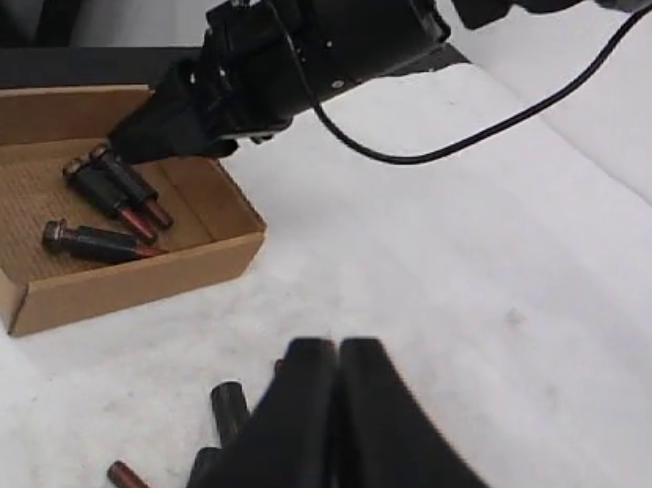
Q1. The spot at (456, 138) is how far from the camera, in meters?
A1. That's 0.775 meters.

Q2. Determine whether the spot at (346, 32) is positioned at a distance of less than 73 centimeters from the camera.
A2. yes

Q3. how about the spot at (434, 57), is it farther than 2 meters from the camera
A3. no

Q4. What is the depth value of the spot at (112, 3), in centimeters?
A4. The spot at (112, 3) sits about 153.3 centimeters away.

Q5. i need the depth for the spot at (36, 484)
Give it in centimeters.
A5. That's 35.8 centimeters.

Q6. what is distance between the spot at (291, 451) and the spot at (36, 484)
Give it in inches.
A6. roughly 12.3 inches

